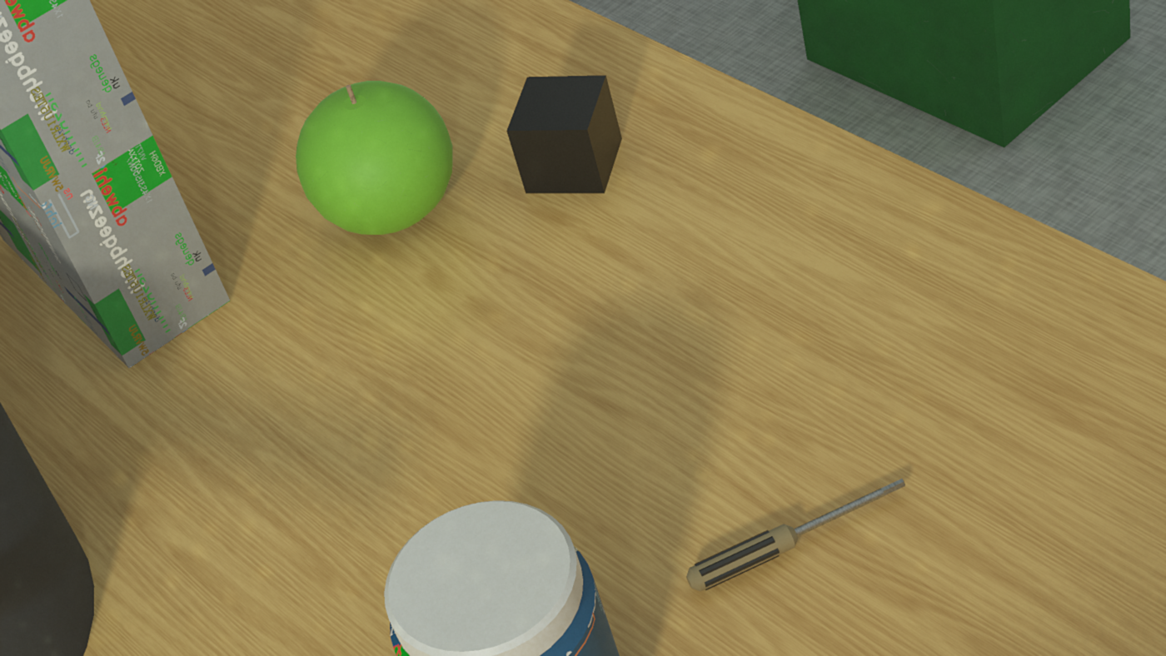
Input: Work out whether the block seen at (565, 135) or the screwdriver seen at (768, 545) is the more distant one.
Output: It would be the block.
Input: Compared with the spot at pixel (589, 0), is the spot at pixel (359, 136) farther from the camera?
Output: No.
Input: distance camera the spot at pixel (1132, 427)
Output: 82.7 cm, roughly.
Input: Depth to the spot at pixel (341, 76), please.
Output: Close to 112.2 cm.
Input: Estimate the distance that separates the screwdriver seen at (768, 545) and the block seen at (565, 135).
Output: About 26.4 cm.
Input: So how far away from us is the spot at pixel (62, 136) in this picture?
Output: It's roughly 89.7 cm from the lens.
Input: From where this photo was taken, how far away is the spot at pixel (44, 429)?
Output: Roughly 96.6 cm from the viewpoint.
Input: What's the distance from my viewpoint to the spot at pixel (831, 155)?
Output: About 98.7 cm from the camera.
